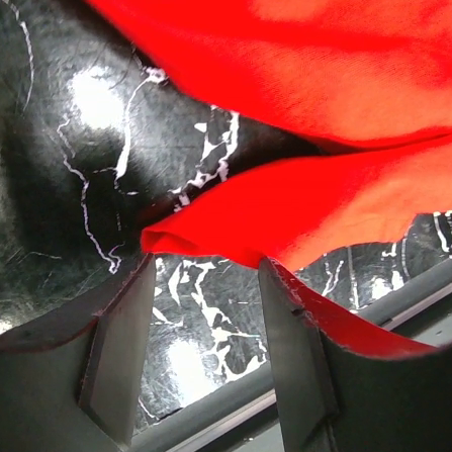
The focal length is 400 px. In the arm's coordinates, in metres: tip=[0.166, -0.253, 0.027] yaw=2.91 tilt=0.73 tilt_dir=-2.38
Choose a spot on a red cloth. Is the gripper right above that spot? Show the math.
Red cloth: pixel (404, 70)
Where the gripper would land: (195, 259)
Error right in the image ≈ 0.070 m
Error up in the image ≈ 0.073 m
Image right, in the arm's axes = (cos(yaw), sin(yaw)) = (cos(2.91), sin(2.91)) = (-0.973, 0.230)
Image up, in the arm's axes = (-sin(yaw), cos(yaw)) = (-0.230, -0.973)
Move = error right × image right + error up × image up = 0.070 × (-0.973, 0.230) + 0.073 × (-0.230, -0.973) = (-0.085, -0.055) m
New position = tip + move = (0.166, -0.253) + (-0.085, -0.055) = (0.081, -0.308) m
Length of the move = √((-0.085)² + (-0.055)²) = 0.101 m
Lined up (within 0.02 m)? 0.101 ≥ 0.02, so no
